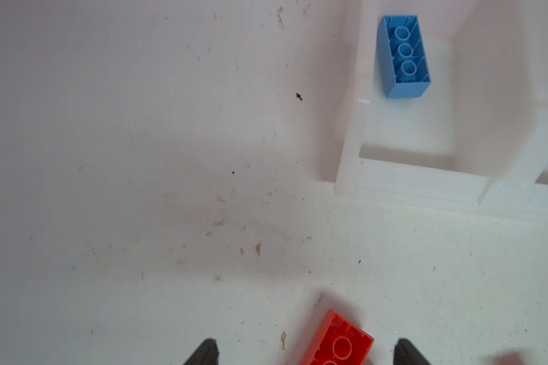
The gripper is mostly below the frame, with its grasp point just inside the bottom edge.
What's the sideways correction so the jaws line up with the blue rectangular plastic brick?
=> 84 mm right
remaining gripper advance to the blue rectangular plastic brick?
=> 205 mm
